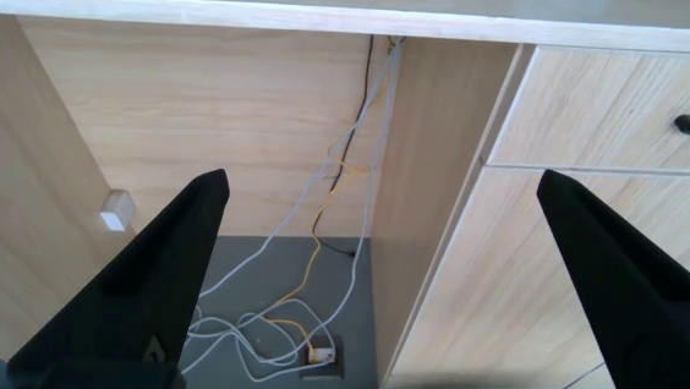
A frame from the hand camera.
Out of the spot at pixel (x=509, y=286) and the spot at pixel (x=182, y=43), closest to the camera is the spot at pixel (x=509, y=286).
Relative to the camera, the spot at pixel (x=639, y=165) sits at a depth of 39.6 cm.
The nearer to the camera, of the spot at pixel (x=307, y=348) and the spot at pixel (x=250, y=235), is the spot at pixel (x=307, y=348).
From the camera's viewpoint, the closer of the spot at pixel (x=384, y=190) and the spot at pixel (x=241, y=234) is the spot at pixel (x=384, y=190).
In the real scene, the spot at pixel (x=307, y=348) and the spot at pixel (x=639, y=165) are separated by 97.1 cm, point to point.
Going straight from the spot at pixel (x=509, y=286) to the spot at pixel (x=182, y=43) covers 80.3 cm.
